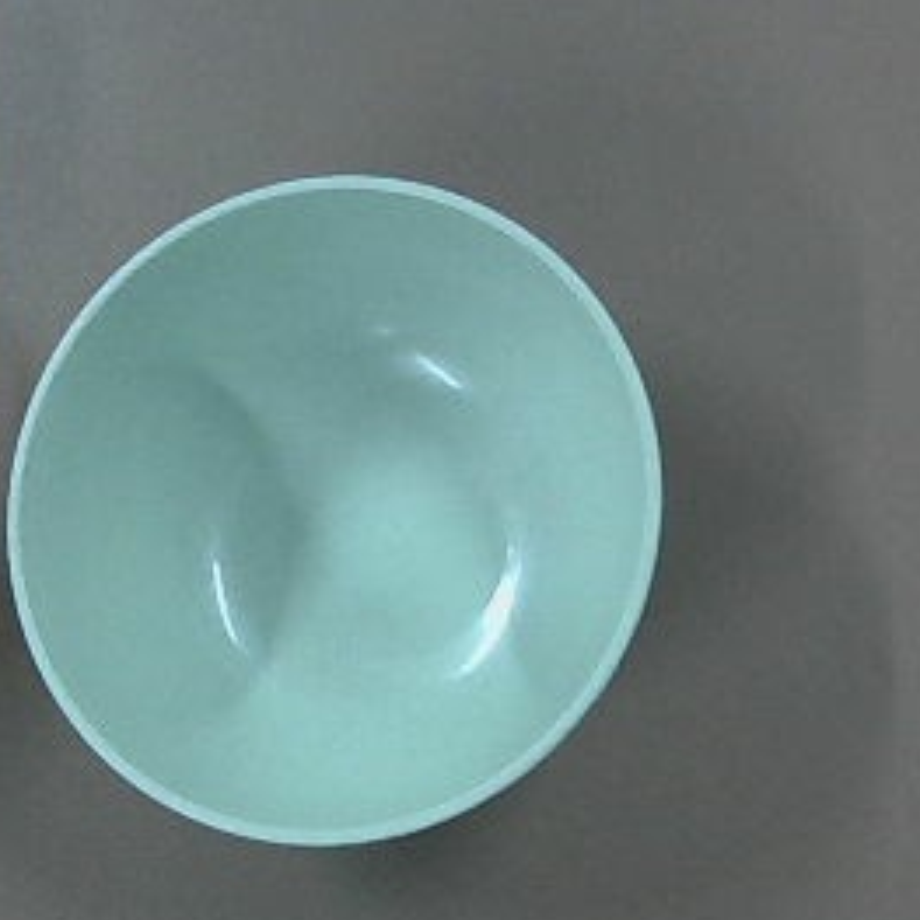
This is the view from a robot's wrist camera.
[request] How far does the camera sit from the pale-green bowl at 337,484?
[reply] 376 millimeters.
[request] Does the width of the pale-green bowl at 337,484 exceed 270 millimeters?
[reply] No.
